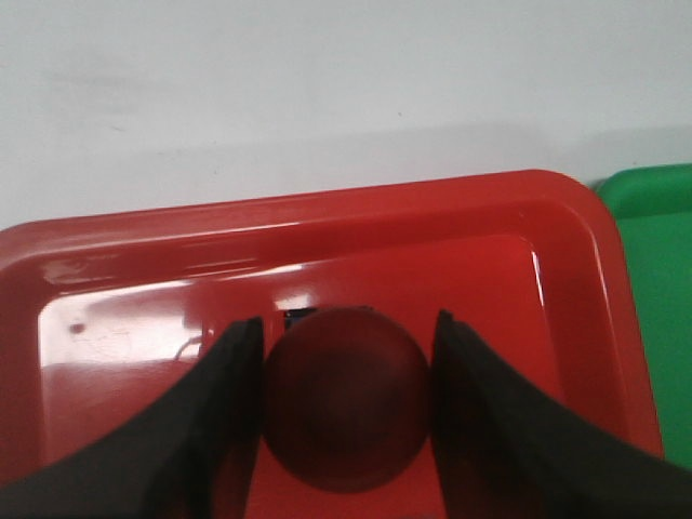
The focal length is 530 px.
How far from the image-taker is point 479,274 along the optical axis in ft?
0.837

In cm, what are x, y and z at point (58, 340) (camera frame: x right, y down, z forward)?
(-11.4, 4.1, 21.2)

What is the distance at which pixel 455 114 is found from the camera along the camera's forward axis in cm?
26.3

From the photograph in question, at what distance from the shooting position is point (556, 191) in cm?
23.4

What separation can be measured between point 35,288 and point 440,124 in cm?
18.9

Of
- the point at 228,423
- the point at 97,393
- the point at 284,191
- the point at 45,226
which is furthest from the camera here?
the point at 284,191

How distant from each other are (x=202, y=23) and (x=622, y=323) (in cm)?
23.0

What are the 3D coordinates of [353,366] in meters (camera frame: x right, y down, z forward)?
(0.001, 0.027, 0.108)

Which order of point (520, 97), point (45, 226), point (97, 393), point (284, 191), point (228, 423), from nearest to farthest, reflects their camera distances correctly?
1. point (228, 423)
2. point (45, 226)
3. point (97, 393)
4. point (284, 191)
5. point (520, 97)

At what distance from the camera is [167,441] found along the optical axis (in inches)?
2.81

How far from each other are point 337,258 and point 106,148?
0.110 m

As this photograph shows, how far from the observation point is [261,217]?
0.205 meters

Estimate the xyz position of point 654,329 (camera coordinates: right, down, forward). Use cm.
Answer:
(15.1, 4.6, 26.3)

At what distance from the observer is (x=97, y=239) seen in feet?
0.633

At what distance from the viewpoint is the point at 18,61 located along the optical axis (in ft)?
0.746

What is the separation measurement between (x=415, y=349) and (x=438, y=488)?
0.144 metres

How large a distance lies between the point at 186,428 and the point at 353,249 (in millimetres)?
164

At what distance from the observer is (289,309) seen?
0.231 m

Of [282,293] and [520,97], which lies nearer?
[282,293]

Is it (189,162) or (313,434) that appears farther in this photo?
(189,162)

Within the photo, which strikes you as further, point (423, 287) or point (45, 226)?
point (423, 287)

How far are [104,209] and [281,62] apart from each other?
103 millimetres

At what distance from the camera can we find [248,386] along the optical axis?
0.343 feet
